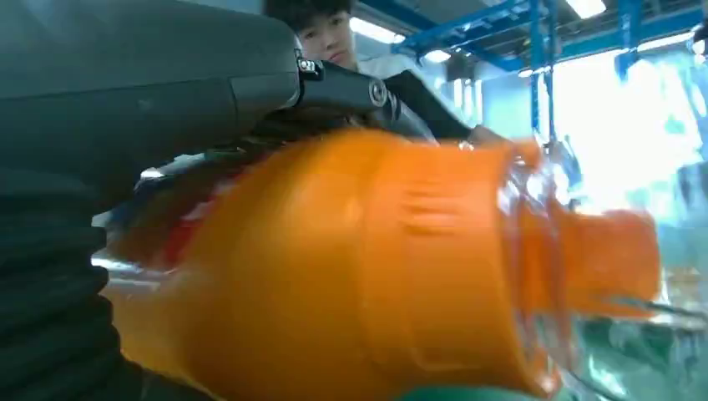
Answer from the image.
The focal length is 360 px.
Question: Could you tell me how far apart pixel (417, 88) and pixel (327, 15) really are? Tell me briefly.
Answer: Just about 27.4 centimeters.

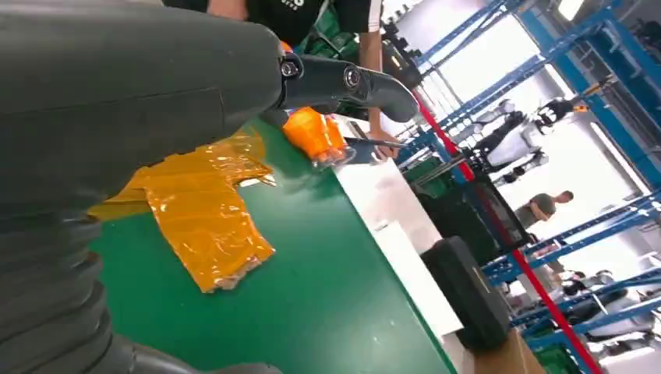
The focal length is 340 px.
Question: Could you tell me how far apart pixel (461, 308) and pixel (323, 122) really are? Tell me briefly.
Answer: Just about 51.4 centimeters.

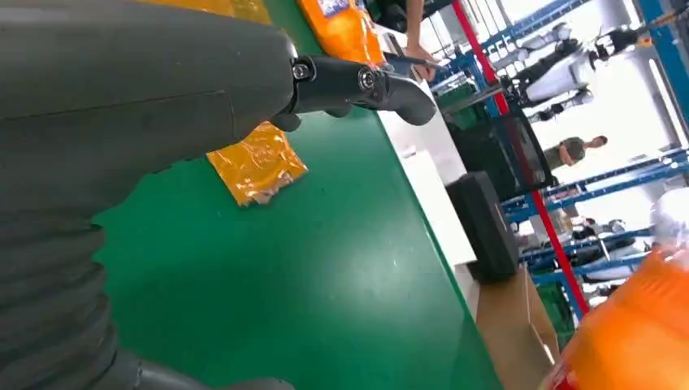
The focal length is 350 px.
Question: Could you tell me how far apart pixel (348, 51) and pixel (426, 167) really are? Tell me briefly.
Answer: Just about 28.2 centimeters.

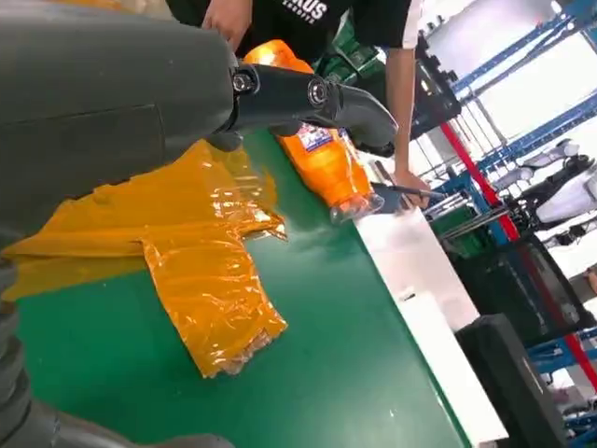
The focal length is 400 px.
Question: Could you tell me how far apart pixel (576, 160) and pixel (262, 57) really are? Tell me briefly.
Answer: Just about 211.9 centimeters.

